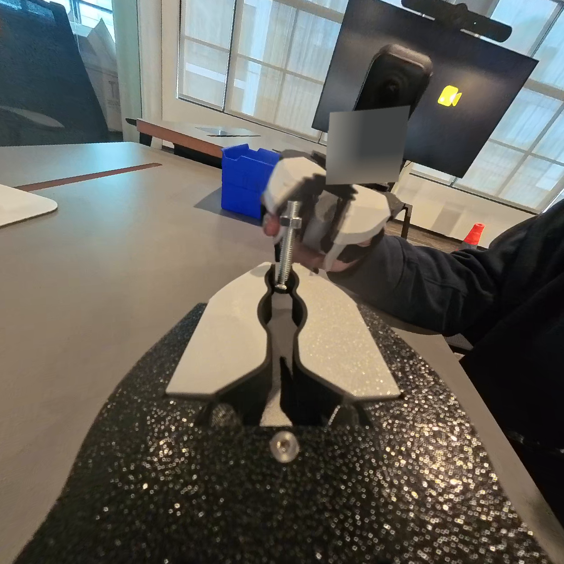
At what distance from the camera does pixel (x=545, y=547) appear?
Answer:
14.4 centimetres.
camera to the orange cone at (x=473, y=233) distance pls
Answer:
138.8 centimetres.
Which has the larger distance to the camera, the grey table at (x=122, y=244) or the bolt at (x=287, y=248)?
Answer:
The grey table.
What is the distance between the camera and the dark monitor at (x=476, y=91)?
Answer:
212.8 centimetres.
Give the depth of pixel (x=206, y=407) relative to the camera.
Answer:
6.1 centimetres.
